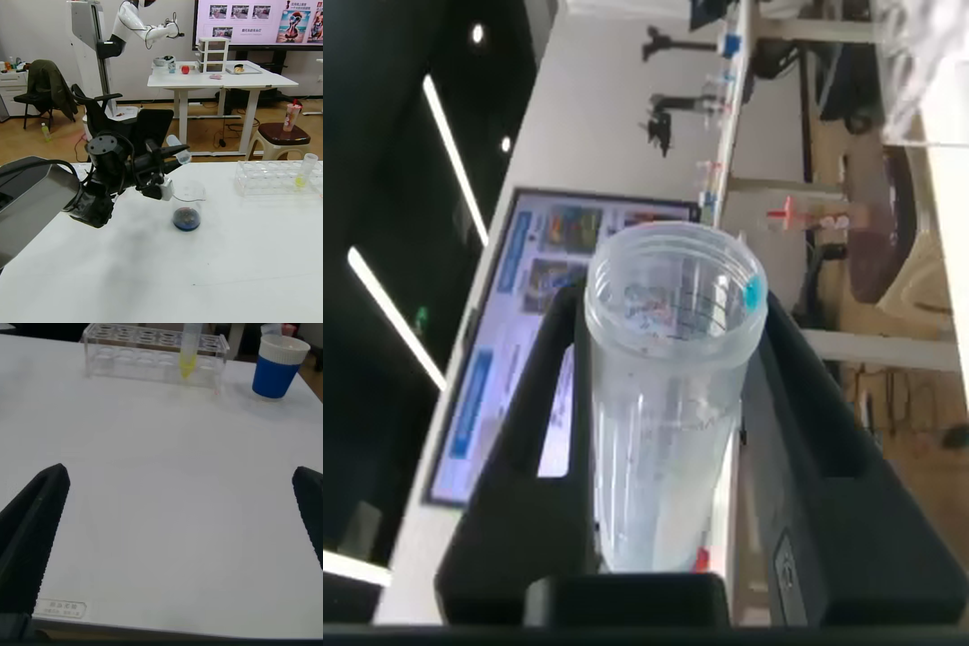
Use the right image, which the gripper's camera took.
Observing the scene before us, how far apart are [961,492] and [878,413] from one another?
70.4 centimetres

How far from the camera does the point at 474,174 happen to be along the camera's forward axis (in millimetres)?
4844

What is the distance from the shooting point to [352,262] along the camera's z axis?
3.84 metres

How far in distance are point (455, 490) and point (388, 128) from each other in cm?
273.0

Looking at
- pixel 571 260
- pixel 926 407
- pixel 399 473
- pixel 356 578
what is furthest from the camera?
pixel 399 473

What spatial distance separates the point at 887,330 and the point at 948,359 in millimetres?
820

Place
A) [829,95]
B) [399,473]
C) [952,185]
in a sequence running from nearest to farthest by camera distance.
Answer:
1. [952,185]
2. [829,95]
3. [399,473]

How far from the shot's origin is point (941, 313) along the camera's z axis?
1.29 meters

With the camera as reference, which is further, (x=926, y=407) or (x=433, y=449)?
(x=433, y=449)

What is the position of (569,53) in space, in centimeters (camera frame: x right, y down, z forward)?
(-58.6, -206.6, 437.9)

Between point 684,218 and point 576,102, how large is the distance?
57.09 inches

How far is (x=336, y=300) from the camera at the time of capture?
147.22 inches

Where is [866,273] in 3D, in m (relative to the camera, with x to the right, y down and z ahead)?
(0.477, -0.108, 1.286)

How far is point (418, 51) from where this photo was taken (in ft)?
14.07

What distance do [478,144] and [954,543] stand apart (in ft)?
14.73

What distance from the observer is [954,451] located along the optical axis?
1765mm

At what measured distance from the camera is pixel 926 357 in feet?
5.19

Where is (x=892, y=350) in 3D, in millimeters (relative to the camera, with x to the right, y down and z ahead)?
(656, 74, 1579)

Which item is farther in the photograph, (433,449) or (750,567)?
(433,449)

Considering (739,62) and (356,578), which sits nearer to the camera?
(739,62)

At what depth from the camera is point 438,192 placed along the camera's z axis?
4.53 meters

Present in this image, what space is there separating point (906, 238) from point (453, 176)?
420.1 centimetres

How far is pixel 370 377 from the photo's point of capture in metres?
4.01
